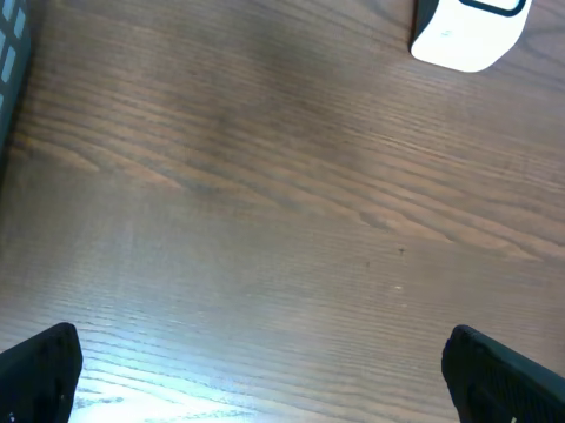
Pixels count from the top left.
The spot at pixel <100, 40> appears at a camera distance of 33.9 centimeters.
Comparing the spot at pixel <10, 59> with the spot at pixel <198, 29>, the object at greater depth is the spot at pixel <198, 29>.
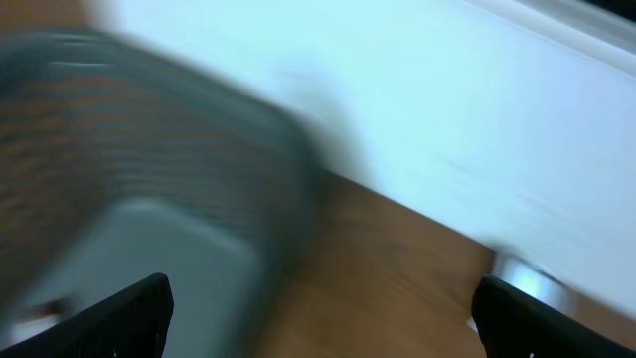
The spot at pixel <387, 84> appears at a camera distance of 42.3 centimeters.
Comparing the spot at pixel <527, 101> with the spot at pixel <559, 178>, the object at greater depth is the spot at pixel <559, 178>.
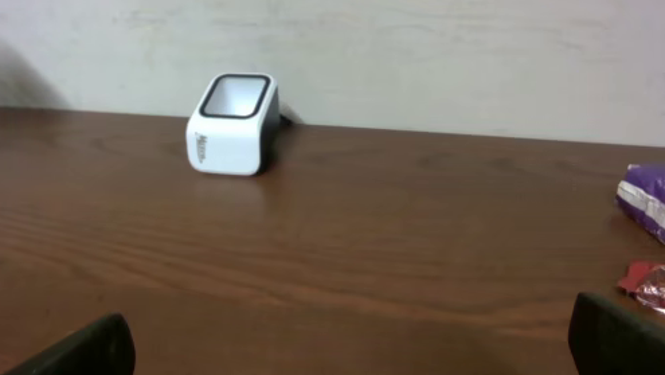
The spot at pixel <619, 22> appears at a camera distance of 49.3 centimeters.
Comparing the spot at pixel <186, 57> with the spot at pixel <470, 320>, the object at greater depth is the spot at pixel <186, 57>.
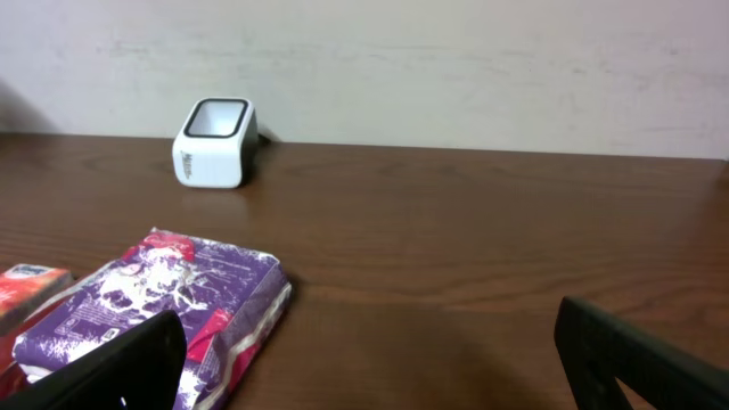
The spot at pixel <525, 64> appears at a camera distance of 53.5 centimeters.
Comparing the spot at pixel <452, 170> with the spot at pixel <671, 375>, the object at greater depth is the spot at pixel <452, 170>.
